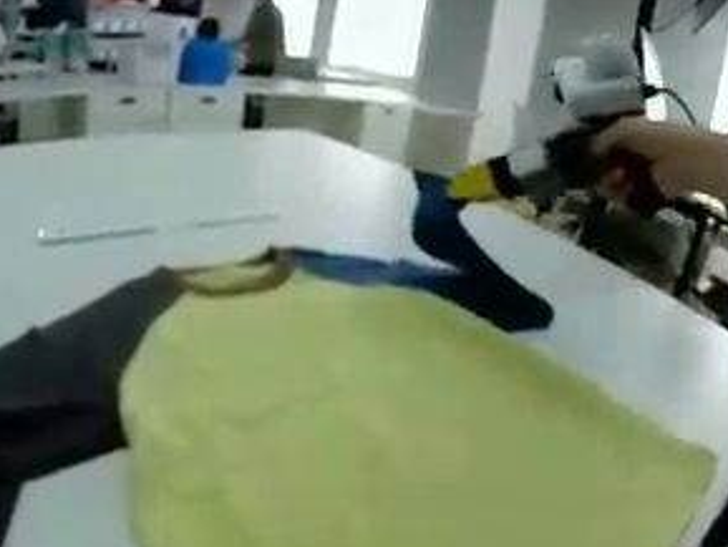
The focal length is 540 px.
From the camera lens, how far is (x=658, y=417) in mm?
389

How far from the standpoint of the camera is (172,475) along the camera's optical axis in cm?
24.1

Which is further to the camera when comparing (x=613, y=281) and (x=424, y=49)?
(x=424, y=49)

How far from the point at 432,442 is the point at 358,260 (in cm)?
27.1

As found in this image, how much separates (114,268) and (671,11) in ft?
16.196

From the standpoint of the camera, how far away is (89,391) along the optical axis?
28.0cm

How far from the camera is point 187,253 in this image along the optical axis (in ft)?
1.692

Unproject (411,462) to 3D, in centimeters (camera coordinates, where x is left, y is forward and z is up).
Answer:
(-2.9, 28.9, -10.6)

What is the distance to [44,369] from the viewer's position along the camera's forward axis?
0.292m

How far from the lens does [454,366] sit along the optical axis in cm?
39.7

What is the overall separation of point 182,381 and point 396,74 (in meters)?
5.287

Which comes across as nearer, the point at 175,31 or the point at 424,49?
the point at 175,31

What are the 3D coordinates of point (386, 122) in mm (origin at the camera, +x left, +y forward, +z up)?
(-157, 3294, 955)

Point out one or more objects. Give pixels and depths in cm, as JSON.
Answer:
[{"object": "garment", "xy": [401, 485], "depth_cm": 27.1}]

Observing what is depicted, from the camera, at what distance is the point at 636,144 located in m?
0.362

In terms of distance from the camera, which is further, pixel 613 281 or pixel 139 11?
pixel 139 11

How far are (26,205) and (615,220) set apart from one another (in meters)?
2.280

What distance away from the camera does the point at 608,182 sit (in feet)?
1.276
